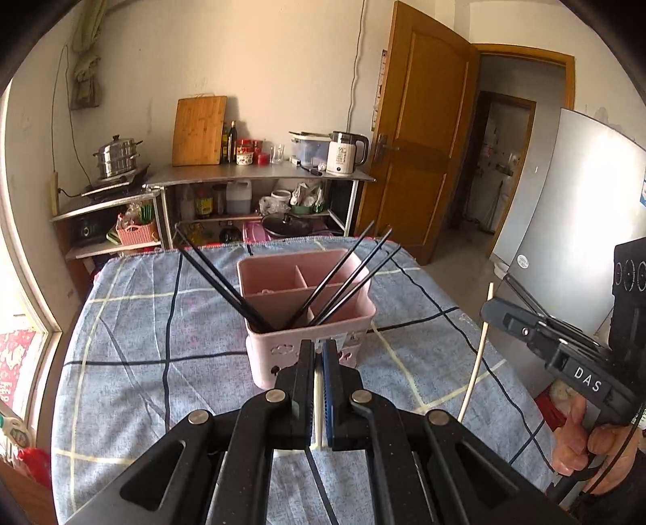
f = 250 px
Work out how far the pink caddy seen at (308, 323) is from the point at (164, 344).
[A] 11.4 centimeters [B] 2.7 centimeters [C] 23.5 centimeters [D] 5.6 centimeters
[C] 23.5 centimeters
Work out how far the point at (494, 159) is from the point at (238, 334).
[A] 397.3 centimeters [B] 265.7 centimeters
[A] 397.3 centimeters
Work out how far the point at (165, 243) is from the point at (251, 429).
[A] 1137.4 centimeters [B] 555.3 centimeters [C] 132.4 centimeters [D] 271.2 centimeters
[C] 132.4 centimeters
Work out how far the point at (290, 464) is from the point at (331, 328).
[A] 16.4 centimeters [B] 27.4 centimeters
[A] 16.4 centimeters
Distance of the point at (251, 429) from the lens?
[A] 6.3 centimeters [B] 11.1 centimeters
[A] 6.3 centimeters
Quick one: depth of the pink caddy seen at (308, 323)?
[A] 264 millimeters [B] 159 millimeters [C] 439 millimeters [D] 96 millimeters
[A] 264 millimeters
